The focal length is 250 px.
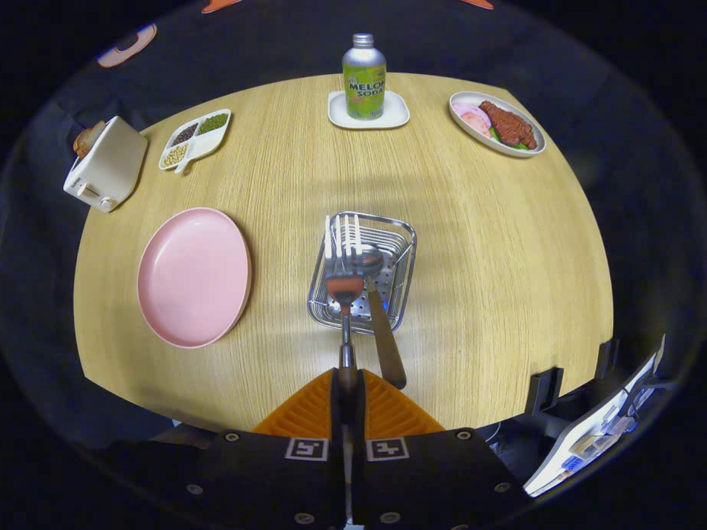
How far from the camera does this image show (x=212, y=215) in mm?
300

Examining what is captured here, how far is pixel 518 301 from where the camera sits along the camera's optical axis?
280 mm

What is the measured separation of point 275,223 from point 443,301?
24.5 cm

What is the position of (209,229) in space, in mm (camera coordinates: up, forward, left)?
(59, 309, 204)

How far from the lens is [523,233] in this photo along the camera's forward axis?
0.298m

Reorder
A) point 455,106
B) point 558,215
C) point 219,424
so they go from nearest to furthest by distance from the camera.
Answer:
point 219,424 → point 558,215 → point 455,106

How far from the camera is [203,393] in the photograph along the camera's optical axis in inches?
10.43

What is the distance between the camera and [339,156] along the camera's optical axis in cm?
33.8

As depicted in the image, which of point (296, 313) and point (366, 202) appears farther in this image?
point (366, 202)

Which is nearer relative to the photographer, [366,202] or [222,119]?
[366,202]

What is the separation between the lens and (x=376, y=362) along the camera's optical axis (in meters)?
0.267

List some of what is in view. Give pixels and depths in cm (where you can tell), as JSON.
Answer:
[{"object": "white coaster", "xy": [396, 112], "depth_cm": 35.4}, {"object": "spoon", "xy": [379, 317]}, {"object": "soda can", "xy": [364, 76]}, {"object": "wire cutlery holder", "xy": [395, 279]}]

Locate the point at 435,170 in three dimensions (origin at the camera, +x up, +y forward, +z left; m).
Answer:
(0.158, 0.323, -0.118)

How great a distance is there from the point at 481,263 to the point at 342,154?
26.4cm

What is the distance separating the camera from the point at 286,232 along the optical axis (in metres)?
0.316

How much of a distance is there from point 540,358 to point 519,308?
9.9 cm

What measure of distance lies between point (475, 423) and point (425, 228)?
31.4 centimetres

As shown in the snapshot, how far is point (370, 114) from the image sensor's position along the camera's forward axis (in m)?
0.333
